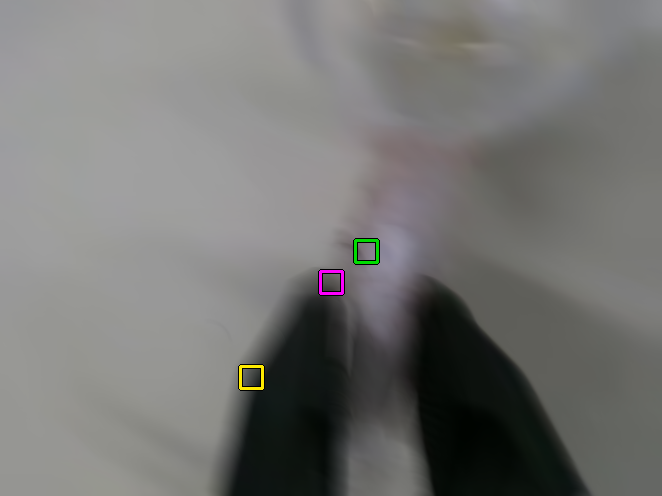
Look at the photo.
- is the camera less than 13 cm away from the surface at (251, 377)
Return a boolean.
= True
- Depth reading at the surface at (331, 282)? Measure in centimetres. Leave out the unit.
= 8.0
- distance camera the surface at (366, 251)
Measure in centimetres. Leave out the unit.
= 7.3
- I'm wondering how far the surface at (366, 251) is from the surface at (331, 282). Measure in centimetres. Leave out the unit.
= 1.1
